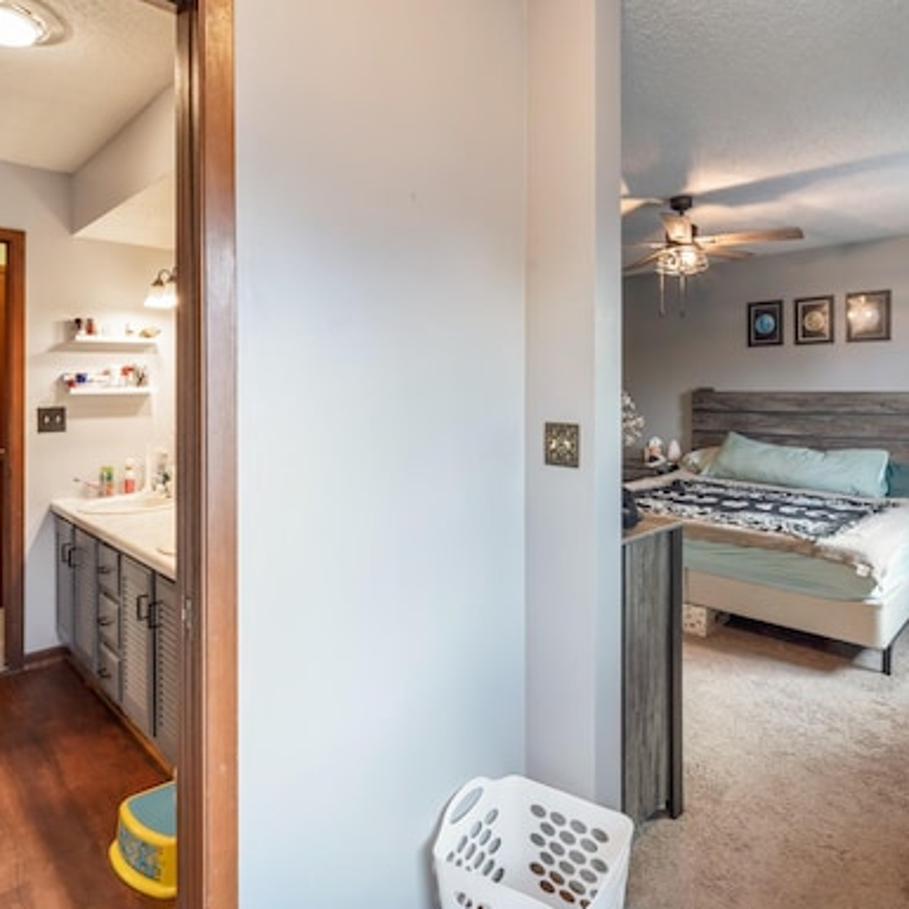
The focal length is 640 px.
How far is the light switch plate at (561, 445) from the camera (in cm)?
165.0
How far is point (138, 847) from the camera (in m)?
1.577
